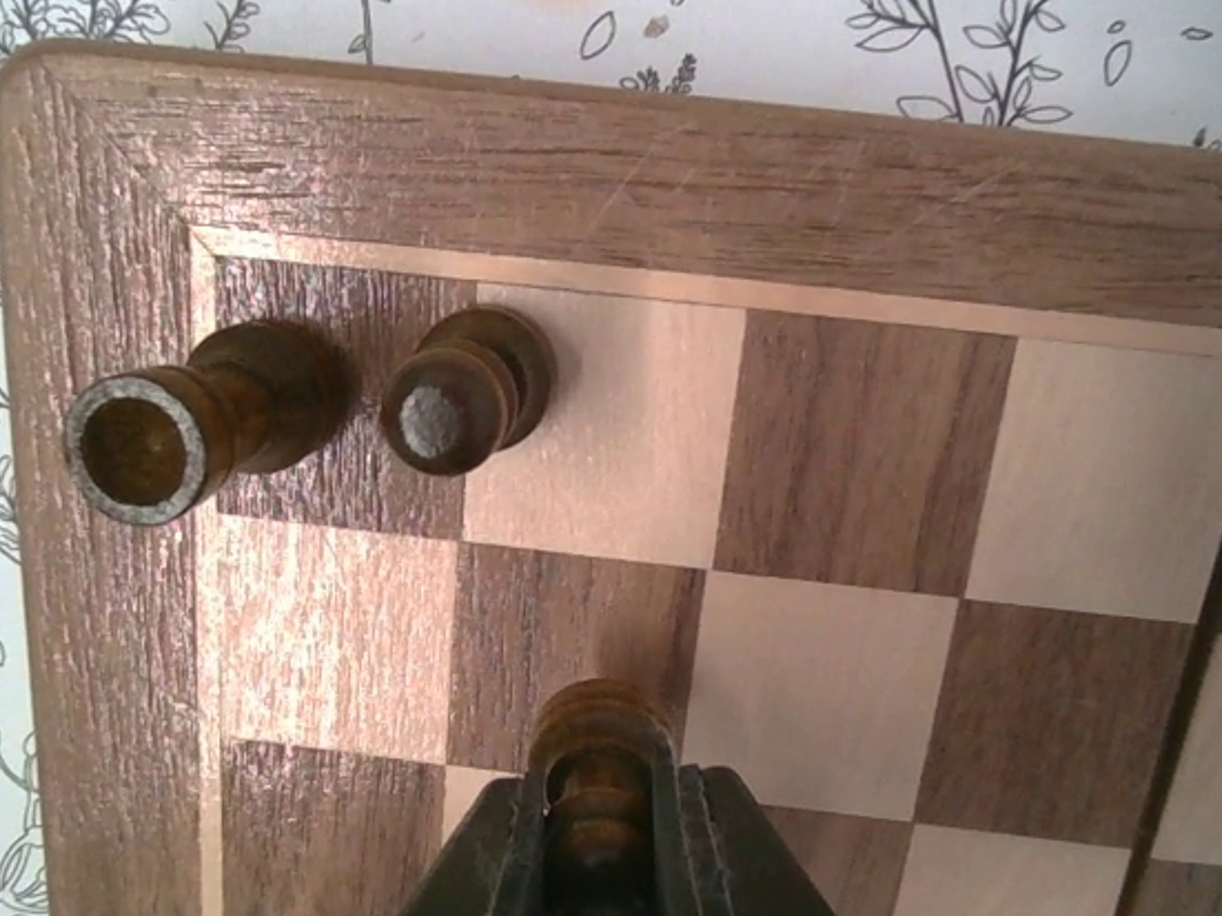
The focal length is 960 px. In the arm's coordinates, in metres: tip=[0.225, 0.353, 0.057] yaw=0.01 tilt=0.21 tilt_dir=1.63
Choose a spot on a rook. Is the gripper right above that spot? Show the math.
Rook: pixel (198, 418)
Spot straight below the gripper: (615, 825)
Gap right in the picture: about -0.036 m
Gap up in the picture: about 0.043 m
Picture right, in the arm's axes = (cos(yaw), sin(yaw)) = (cos(0.01), sin(0.01)) = (1.000, 0.010)
Picture up, in the arm's axes = (-sin(yaw), cos(yaw)) = (-0.010, 1.000)
Move = gap right * picture right + gap up * picture up = -0.036 * (1.000, 0.010) + 0.043 * (-0.010, 1.000) = (-0.036, 0.043) m
Target = tip + move = (0.225, 0.353) + (-0.036, 0.043) = (0.189, 0.396) m
Length of the move = sqrt((-0.036)^2 + 0.043^2) = 0.056 m
Lined up (within 0.02 m)? 0.056 >= 0.02, so no
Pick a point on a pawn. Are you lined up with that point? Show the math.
Pawn: pixel (462, 389)
Spot straight below the gripper: (615, 825)
Gap right in the picture: about -0.013 m
Gap up in the picture: about 0.045 m
Picture right, in the arm's axes = (cos(yaw), sin(yaw)) = (cos(0.01), sin(0.01)) = (1.000, 0.010)
Picture up, in the arm's axes = (-sin(yaw), cos(yaw)) = (-0.010, 1.000)
Move = gap right * picture right + gap up * picture up = -0.013 * (1.000, 0.010) + 0.045 * (-0.010, 1.000) = (-0.013, 0.045) m
Target = tip + move = (0.225, 0.353) + (-0.013, 0.045) = (0.212, 0.398) m
Length of the move = sqrt((-0.013)^2 + 0.045^2) = 0.047 m
Lined up (within 0.02 m)? 0.047 >= 0.02, so no
